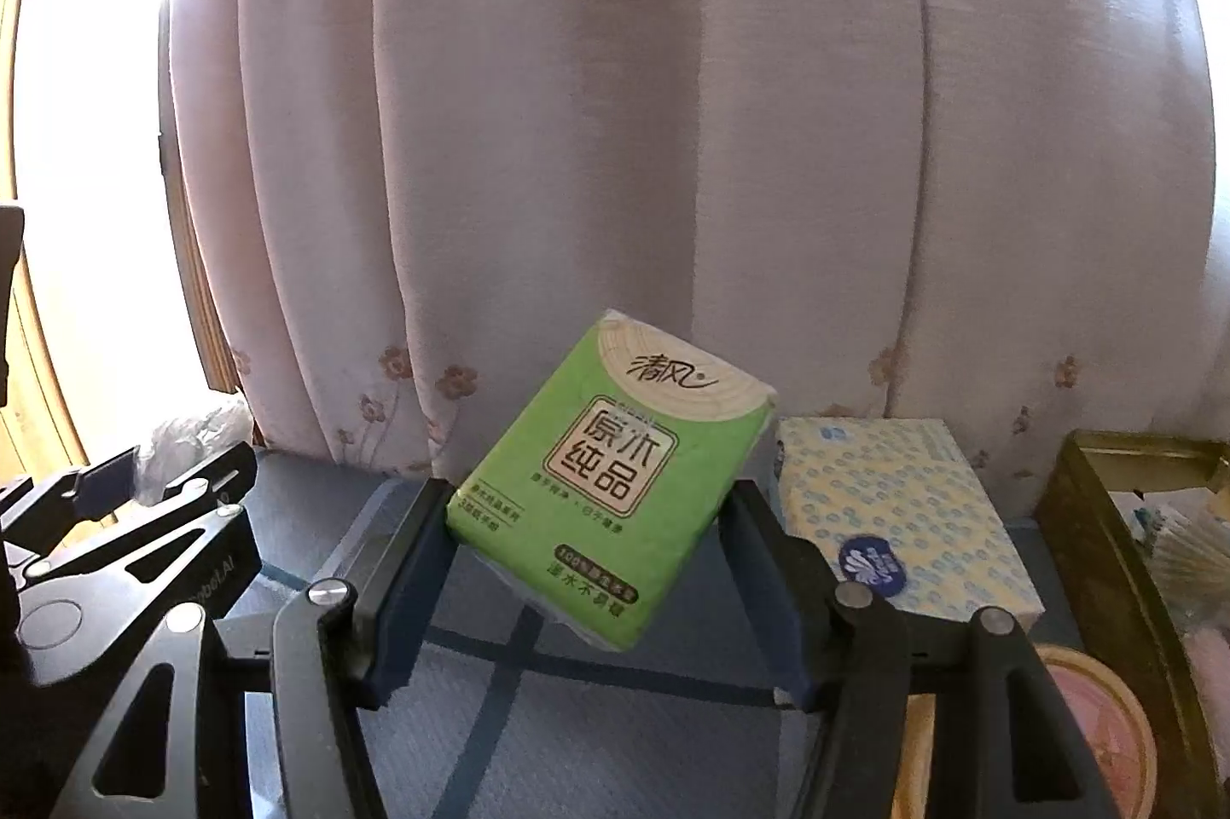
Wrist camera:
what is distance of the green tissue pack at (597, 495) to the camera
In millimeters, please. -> Around 100 millimeters.
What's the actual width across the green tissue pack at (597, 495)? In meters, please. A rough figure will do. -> Around 0.04 meters.
